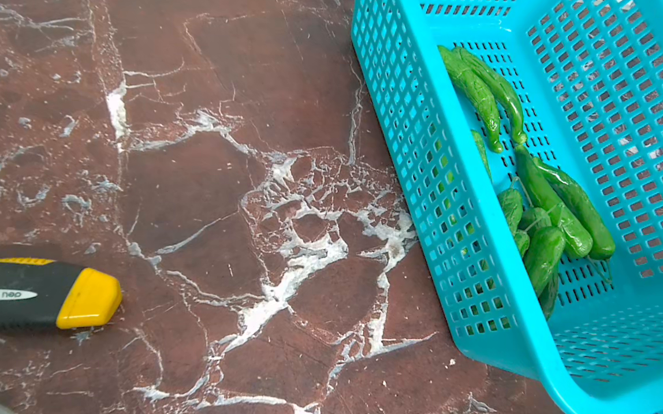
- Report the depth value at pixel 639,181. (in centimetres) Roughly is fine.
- 36 centimetres
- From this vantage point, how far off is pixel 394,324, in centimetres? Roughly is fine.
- 28 centimetres
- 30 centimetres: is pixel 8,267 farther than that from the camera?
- no
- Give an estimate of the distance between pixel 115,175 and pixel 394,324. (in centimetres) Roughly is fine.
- 21 centimetres
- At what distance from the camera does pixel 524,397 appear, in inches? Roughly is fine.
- 11 inches
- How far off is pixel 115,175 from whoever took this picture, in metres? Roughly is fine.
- 0.25 metres
